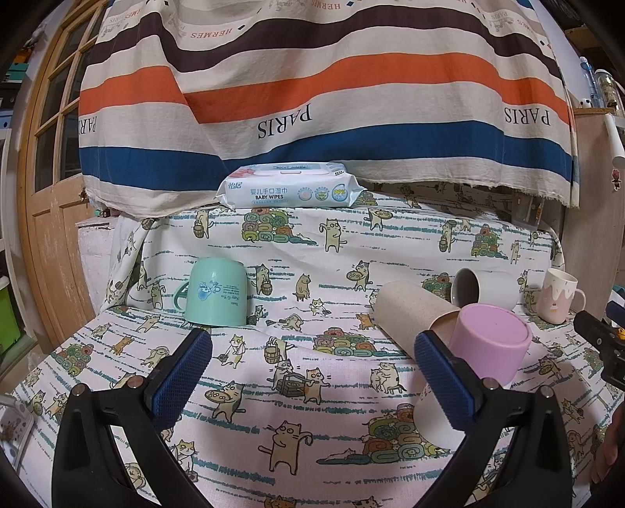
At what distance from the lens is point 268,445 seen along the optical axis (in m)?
0.145

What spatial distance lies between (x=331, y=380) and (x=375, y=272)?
204mm

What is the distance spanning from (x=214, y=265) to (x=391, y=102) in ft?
1.249

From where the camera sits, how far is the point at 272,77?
1.042 feet

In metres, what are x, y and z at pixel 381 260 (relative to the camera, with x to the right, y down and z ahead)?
(0.110, -0.001, 0.368)

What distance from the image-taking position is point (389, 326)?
0.920 ft

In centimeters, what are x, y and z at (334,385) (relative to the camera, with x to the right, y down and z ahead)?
(2.3, 12.3, 21.4)

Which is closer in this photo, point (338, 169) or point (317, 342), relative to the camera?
point (317, 342)

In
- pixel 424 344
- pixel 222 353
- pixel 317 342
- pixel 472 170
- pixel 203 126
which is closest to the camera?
pixel 424 344

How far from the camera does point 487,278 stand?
0.978ft

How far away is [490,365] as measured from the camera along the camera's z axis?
4.34 inches

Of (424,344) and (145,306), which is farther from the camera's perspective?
(145,306)

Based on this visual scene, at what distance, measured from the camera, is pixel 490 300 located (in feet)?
0.953

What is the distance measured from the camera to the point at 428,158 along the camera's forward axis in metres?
0.357

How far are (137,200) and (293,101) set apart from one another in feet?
1.050

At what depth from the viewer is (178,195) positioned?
331 mm

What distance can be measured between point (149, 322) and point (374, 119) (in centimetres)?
48.4

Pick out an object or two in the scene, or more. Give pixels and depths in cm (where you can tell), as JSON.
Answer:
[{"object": "hanging striped cloth", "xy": [313, 98], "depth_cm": 35.1}, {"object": "pink cup", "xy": [490, 346], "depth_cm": 11.1}, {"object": "teal mug", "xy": [217, 295], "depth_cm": 28.6}, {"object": "grey-white cup", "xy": [486, 289], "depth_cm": 28.8}, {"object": "white-and-pink mug", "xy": [557, 295]}, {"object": "wooden door", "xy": [51, 195]}]
